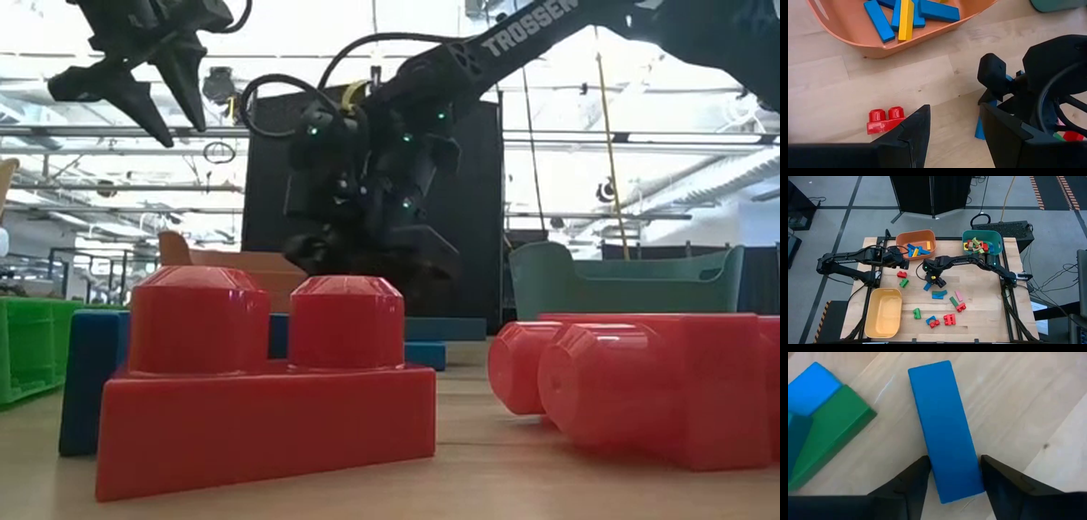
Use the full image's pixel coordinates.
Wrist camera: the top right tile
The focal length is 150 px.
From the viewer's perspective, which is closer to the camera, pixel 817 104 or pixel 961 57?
pixel 817 104

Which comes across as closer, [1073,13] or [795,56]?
[795,56]

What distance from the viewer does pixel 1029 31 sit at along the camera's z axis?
402 millimetres

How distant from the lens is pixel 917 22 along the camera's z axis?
0.950 ft

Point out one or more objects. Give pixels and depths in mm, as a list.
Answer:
- red studded brick (885,120): 247 mm

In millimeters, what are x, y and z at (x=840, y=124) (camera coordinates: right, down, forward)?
(-164, 64, 250)

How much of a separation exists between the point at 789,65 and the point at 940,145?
0.949ft

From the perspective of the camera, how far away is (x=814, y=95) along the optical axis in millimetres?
242

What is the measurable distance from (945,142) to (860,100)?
0.179 metres

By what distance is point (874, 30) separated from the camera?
0.914 ft

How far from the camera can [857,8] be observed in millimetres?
273

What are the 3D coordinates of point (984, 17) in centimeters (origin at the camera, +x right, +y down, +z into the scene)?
(10.8, -16.4, 36.0)

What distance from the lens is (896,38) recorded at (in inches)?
11.38

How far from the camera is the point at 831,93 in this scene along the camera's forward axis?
0.250m

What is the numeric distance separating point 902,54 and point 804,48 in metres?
0.156

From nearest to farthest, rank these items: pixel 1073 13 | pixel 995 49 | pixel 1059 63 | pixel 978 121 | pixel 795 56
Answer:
1. pixel 1059 63
2. pixel 795 56
3. pixel 978 121
4. pixel 995 49
5. pixel 1073 13

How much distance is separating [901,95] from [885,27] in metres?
0.127

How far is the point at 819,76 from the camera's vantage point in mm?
246
